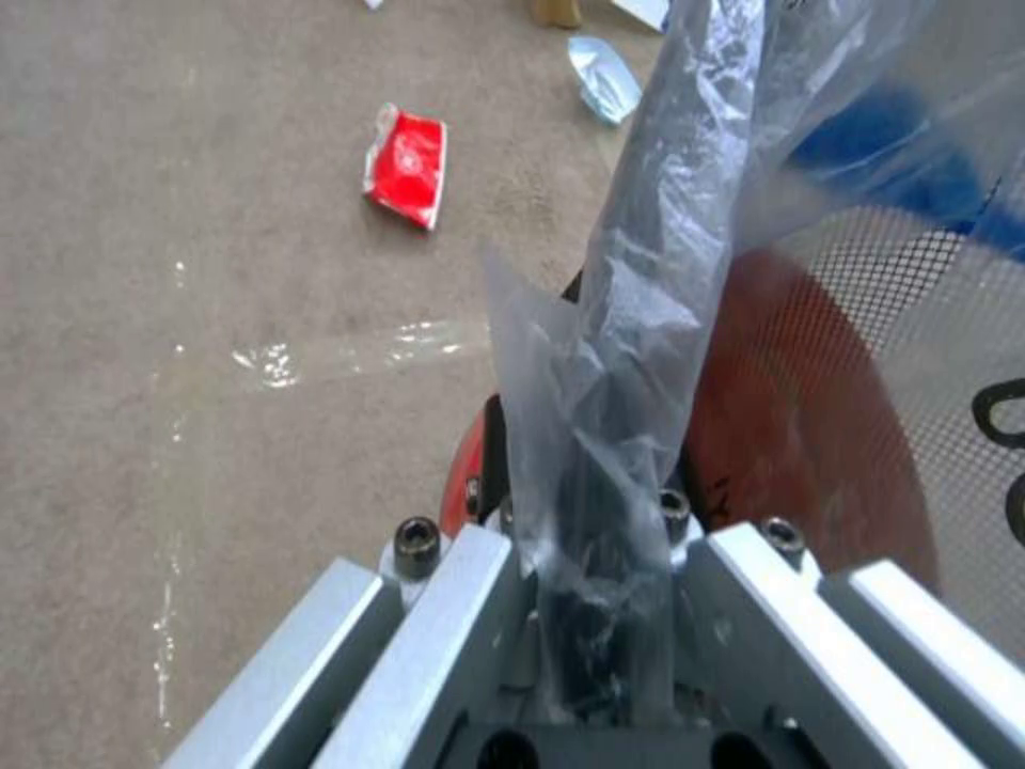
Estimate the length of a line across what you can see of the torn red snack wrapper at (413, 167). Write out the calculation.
Physical span ≈ 10.1 cm
Endpoints: (366, 154), (443, 176)
Apparent span = √((443 − 366)² + (176 − 154)²) = 80 px
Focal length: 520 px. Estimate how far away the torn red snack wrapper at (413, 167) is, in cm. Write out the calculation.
Depth = focal length × physical span ÷ apparent span = 520 × 10.1 ÷ 80 = 65.7 cm
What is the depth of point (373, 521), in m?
0.522
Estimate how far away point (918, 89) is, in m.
0.147
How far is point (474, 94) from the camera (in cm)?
80.0
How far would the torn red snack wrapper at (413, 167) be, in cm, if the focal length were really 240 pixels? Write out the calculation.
Depth = focal length × physical span ÷ apparent span = 240 × 10.1 ÷ 80 = 30.3 cm
